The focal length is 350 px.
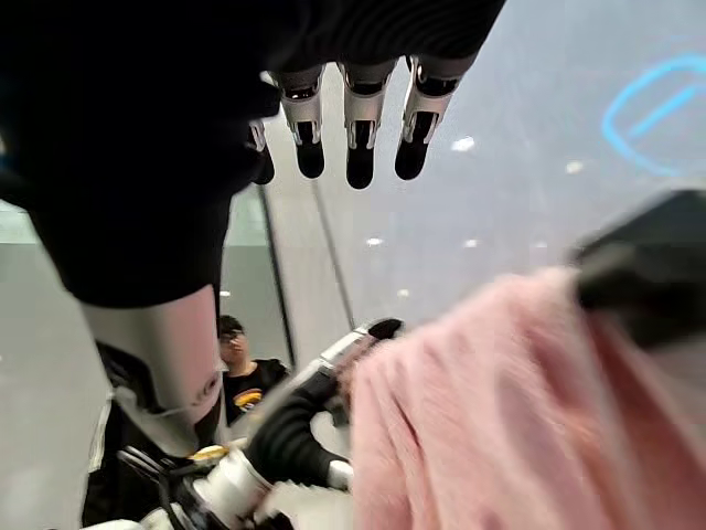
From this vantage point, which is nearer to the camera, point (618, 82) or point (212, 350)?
point (212, 350)

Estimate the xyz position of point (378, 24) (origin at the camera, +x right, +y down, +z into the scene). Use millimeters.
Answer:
(8, -48, 66)

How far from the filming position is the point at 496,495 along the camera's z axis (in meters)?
0.123

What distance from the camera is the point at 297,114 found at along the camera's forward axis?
155mm

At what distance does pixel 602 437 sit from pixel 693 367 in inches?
1.35

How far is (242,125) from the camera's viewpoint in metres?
0.057

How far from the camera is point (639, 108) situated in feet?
0.784

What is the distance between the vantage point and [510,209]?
32.6 cm

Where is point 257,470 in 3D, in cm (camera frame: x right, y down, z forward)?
(-6.6, 15.8, 29.3)

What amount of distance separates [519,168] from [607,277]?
9.60 inches

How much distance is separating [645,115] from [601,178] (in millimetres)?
45

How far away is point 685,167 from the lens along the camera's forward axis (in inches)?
8.32

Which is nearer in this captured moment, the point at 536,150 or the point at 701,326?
the point at 701,326

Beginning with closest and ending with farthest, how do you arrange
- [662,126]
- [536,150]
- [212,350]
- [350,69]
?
[212,350] → [350,69] → [662,126] → [536,150]

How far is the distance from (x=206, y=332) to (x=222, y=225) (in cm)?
3.0

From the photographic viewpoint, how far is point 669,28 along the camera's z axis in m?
0.225

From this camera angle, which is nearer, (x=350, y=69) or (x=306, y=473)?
(x=350, y=69)

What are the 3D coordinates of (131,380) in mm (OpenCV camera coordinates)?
(-55, 26, 93)

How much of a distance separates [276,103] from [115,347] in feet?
0.197

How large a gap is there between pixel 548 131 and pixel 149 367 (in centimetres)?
34.7

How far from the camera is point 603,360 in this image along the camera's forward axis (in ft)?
0.391

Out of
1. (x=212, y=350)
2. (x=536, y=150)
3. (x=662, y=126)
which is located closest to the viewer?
(x=212, y=350)

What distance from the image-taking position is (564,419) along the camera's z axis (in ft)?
0.397
